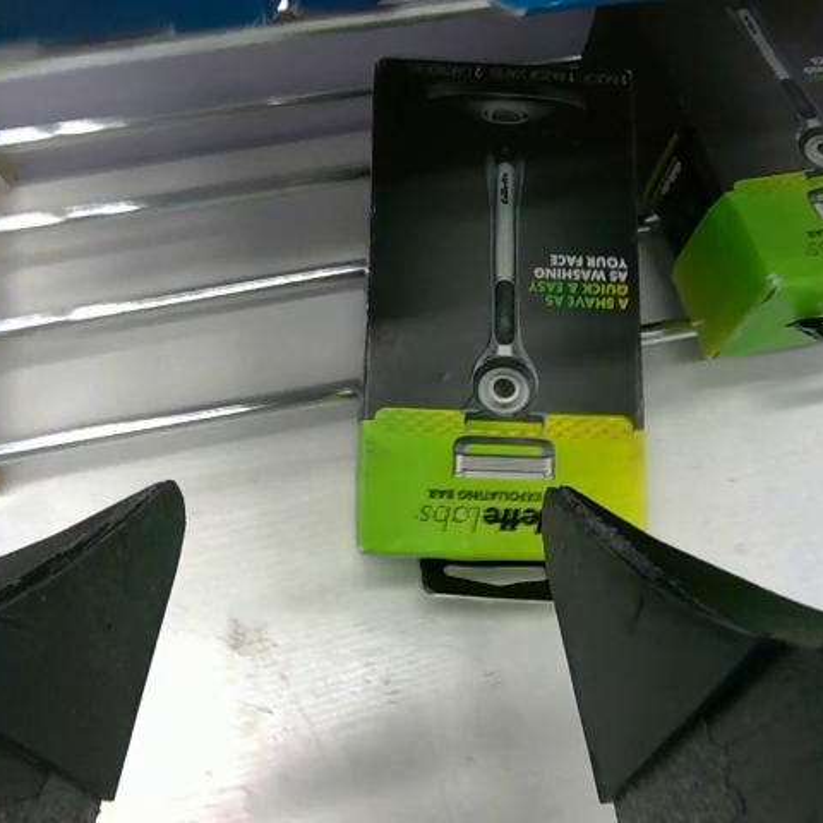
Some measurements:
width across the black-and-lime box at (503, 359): 3.8 inches
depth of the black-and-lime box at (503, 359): 9.2 inches
